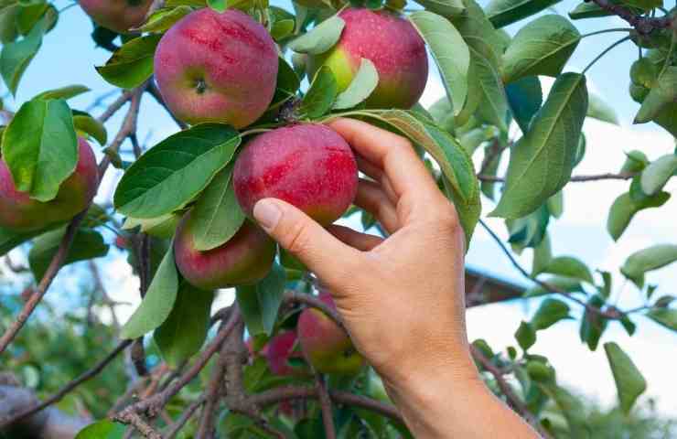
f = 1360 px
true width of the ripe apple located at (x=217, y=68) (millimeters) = 65
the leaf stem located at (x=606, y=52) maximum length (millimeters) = 36
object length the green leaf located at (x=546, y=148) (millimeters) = 95
